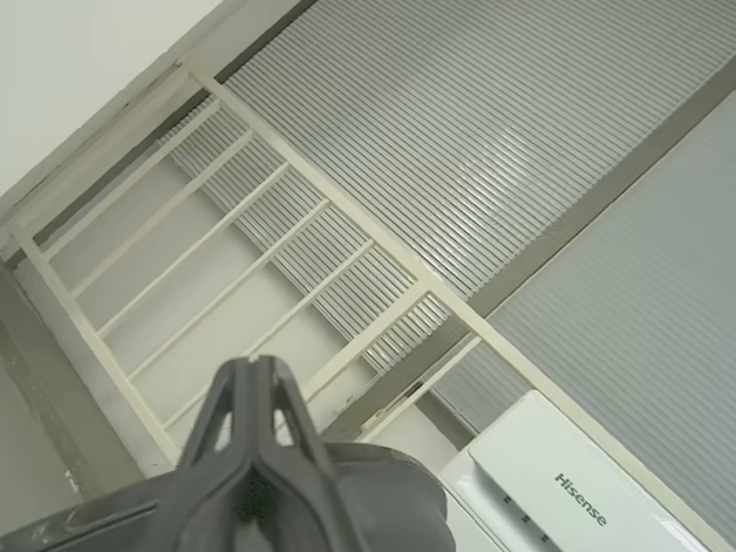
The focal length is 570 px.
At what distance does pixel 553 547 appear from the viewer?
0.531m

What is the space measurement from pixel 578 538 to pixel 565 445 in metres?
0.081

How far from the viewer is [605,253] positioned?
1.774 m

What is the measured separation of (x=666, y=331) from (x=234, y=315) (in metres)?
1.229

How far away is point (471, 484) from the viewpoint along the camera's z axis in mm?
541

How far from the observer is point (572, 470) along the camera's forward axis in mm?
547

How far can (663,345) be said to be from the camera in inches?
65.52

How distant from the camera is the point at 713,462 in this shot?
154.5 cm

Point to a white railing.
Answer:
[223, 230]

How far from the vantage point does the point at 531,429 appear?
1.836 feet

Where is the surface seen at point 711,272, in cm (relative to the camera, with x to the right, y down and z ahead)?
(93.9, -0.5, 173.6)

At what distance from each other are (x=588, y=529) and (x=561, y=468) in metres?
0.055

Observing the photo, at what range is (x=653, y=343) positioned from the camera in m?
1.666

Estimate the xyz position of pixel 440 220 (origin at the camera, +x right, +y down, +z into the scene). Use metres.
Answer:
(0.218, -0.168, 1.862)
